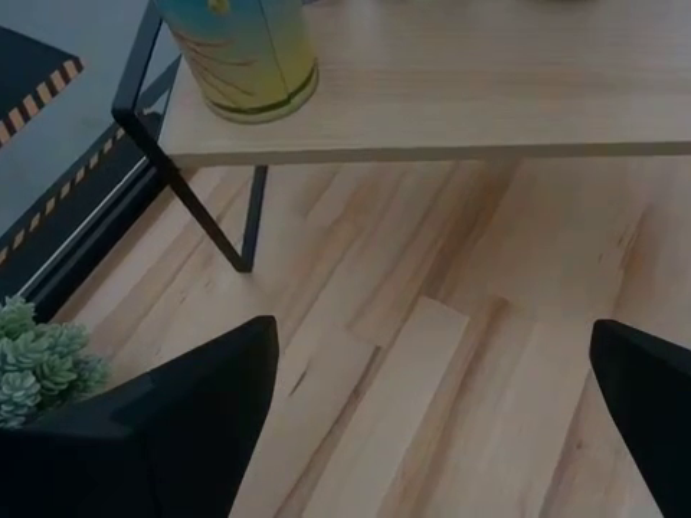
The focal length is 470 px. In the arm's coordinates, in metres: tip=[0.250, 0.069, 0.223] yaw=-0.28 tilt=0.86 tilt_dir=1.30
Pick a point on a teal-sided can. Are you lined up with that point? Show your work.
Teal-sided can: at (242, 36)
Spot straight below the gripper: (428, 461)
Gap right in the image: about -0.082 m
Gap up in the image: about 0.154 m
Image right, in the arm's axes = (cos(yaw), sin(yaw)) = (cos(-0.28), sin(-0.28)) = (0.961, -0.276)
Image up, in the arm's axes = (-sin(yaw), cos(yaw)) = (0.276, 0.961)
Move = gap right * image right + gap up * image up = -0.082 * (0.961, -0.276) + 0.154 * (0.276, 0.961) = (-0.036, 0.171) m
Goal = tip + move = (0.250, 0.069) + (-0.036, 0.171) = (0.214, 0.240) m
Distance to move = sqrt((-0.036)^2 + 0.171^2) = 0.175 m
Lined up (within 0.02 m)? 0.175 >= 0.02, so no
